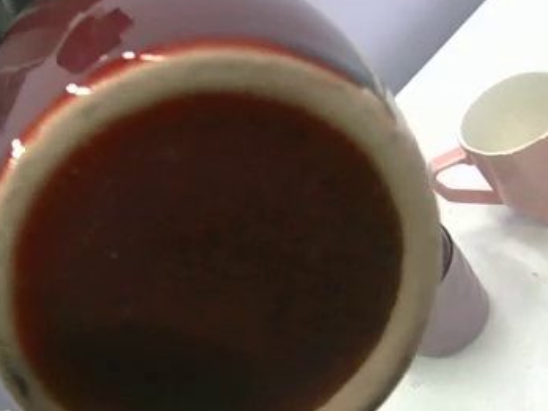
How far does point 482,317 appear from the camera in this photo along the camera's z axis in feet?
1.658

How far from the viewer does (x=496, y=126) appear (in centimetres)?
51.5

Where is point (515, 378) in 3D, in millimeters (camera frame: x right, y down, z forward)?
(180, 130, 469)

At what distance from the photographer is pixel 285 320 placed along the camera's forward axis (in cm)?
6.1

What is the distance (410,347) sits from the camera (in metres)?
0.064

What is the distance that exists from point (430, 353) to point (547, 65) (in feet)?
1.039

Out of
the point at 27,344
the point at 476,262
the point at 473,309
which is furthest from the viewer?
the point at 476,262

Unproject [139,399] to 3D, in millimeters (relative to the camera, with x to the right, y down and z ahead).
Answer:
(-13, 19, 58)

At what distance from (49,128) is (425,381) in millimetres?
503

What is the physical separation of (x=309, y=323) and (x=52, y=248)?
2.6cm

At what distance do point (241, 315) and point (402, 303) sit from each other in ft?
0.053

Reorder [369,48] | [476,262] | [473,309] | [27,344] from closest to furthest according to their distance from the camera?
[27,344], [473,309], [476,262], [369,48]

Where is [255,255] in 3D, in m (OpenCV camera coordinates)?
(-0.002, 0.005, 0.060)

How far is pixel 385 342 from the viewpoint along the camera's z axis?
0.063m

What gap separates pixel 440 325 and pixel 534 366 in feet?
0.238

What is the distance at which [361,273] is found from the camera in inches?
2.42

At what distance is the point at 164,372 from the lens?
5.9 cm

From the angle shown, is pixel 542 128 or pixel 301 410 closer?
pixel 301 410

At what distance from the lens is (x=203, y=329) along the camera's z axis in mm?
60

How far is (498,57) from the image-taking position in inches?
27.05

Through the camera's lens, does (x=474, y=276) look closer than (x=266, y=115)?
No

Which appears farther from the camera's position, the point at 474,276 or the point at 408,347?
the point at 474,276

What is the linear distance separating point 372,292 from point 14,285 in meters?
0.034
